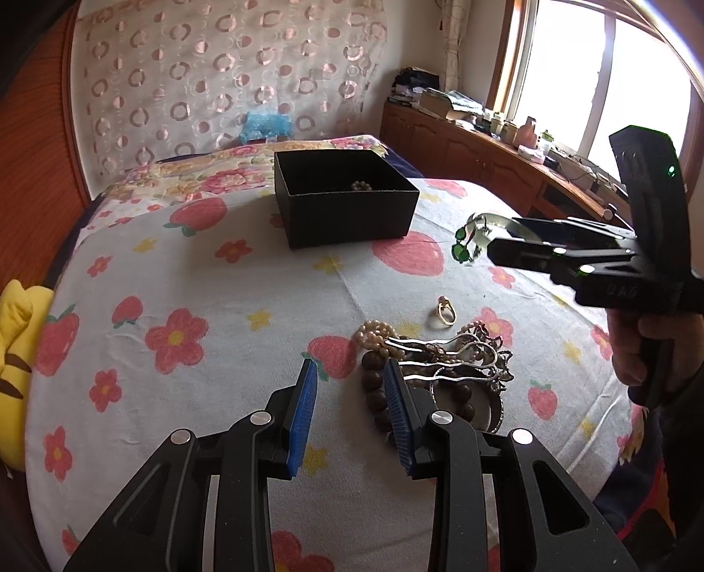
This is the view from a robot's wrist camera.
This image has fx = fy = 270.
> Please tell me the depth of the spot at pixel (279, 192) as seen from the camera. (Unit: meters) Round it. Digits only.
0.27
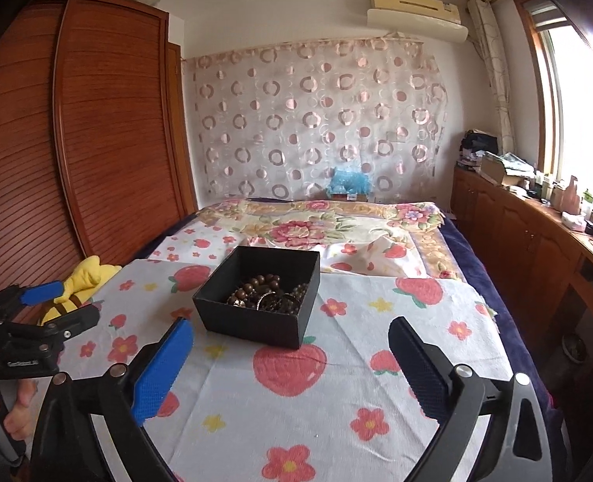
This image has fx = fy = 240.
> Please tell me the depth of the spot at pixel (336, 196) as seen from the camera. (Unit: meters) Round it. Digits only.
1.97
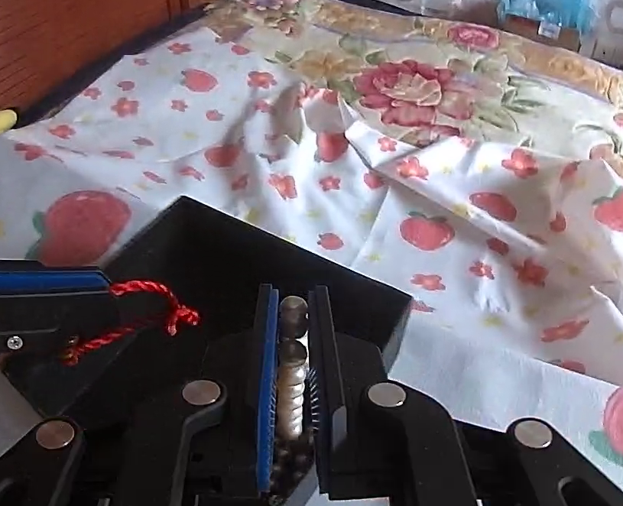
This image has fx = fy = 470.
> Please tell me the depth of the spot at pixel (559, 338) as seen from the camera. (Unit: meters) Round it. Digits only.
0.44
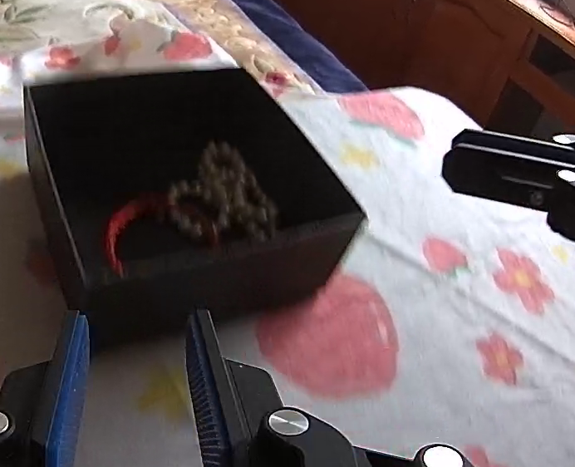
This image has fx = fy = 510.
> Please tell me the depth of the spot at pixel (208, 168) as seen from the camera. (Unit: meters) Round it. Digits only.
0.28
